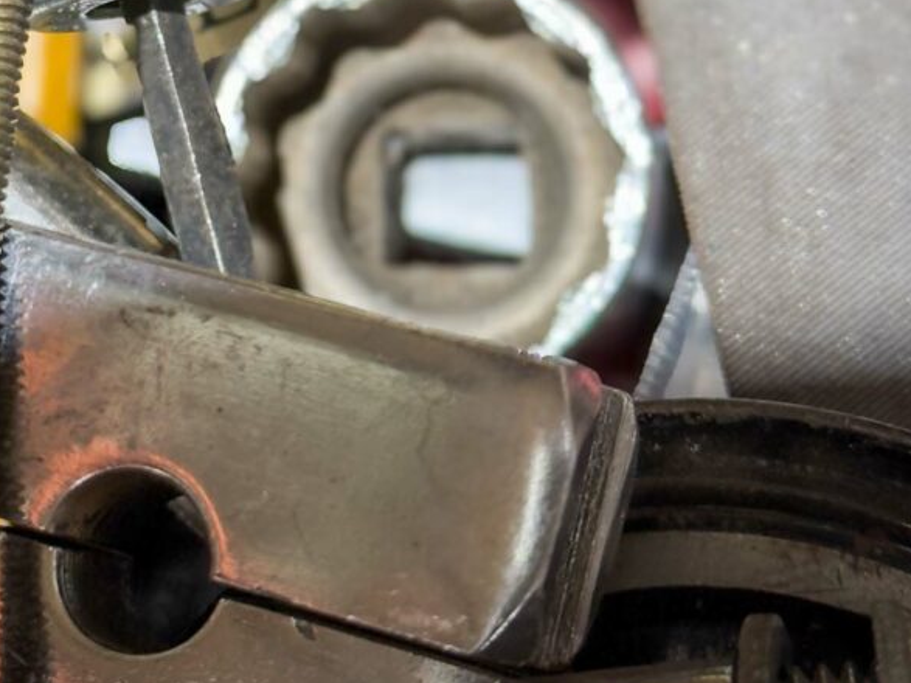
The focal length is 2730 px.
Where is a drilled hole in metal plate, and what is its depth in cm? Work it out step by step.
Pixel: (135, 562)
Edge pixels: (109, 471), (160, 652)
Span in pixels = sqrt((160 - 109)^2 + (652 - 471)^2) = 188 px
Actual span ≈ 1.3 cm
Depth = focal length * actual span / span in pixels = 2730 * 1.3 / 188 = 18.9 cm
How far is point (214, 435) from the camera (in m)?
0.176
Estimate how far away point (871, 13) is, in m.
0.239
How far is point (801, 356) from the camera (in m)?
0.221
